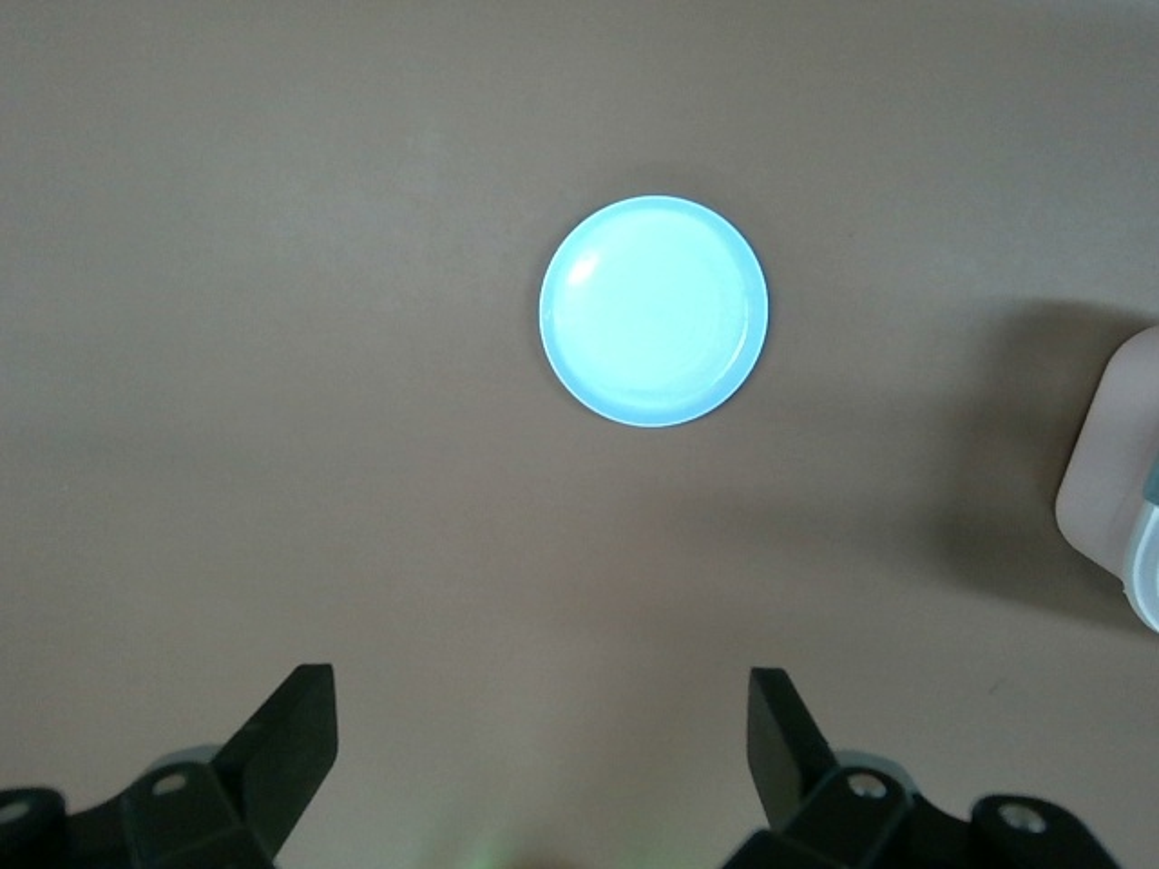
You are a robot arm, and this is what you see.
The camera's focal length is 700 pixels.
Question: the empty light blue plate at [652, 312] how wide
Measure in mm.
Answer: 187

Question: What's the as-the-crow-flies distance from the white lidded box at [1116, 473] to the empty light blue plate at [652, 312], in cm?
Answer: 36.2

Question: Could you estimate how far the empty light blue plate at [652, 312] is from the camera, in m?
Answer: 0.583

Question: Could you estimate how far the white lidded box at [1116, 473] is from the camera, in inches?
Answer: 19.8

